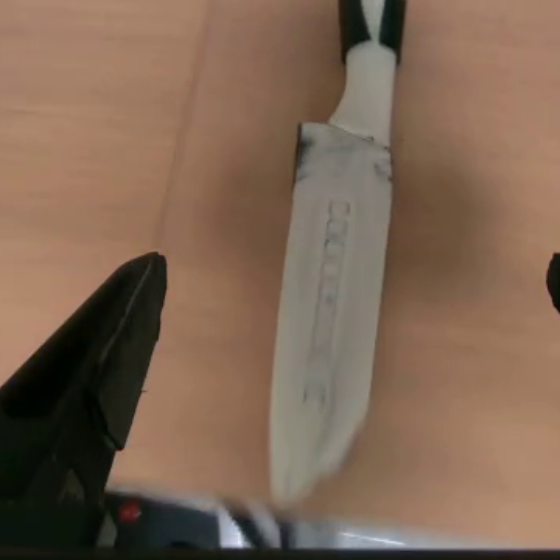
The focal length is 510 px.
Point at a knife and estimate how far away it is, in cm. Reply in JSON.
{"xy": [332, 291], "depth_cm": 20.4}
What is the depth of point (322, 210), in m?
0.210
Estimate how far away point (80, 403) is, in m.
0.085
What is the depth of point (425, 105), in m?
0.233
